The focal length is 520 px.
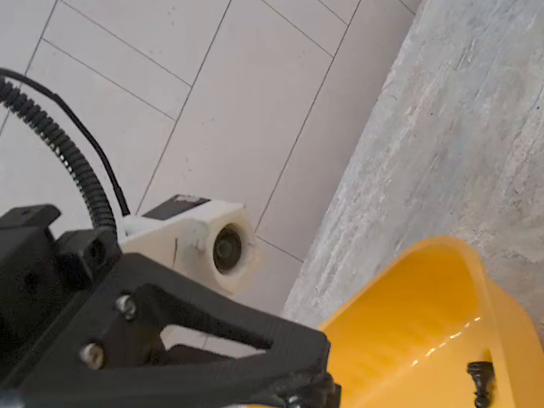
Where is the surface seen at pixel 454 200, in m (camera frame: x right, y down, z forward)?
(0.136, -0.001, 0.376)

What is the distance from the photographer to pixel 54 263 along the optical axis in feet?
0.566

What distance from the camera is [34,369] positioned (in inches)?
5.63

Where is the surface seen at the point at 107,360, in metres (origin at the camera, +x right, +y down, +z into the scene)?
(-0.047, 0.043, 0.153)

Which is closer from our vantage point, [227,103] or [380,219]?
[380,219]

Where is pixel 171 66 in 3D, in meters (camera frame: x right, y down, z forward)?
(-0.097, -0.123, 0.592)

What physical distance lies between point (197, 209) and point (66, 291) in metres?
0.082

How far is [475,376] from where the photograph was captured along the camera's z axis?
264mm

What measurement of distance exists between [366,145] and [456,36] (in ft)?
0.426

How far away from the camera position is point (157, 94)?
23.18 inches

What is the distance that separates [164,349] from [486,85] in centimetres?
33.6

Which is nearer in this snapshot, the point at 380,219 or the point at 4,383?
the point at 4,383

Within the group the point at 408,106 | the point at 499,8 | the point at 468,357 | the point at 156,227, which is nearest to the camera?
the point at 156,227

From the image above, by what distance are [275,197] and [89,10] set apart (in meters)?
0.241

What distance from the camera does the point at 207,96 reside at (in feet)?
1.973

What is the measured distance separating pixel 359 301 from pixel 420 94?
0.262 metres

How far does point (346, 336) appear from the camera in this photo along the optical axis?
0.324 meters

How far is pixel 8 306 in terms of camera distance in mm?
155

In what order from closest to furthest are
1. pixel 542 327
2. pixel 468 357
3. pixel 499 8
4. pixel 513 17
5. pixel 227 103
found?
pixel 542 327, pixel 468 357, pixel 513 17, pixel 499 8, pixel 227 103

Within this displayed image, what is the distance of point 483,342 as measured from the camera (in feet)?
0.914

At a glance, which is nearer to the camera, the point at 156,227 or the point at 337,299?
the point at 156,227

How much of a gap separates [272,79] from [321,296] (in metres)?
0.246

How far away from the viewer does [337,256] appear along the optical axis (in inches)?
19.88
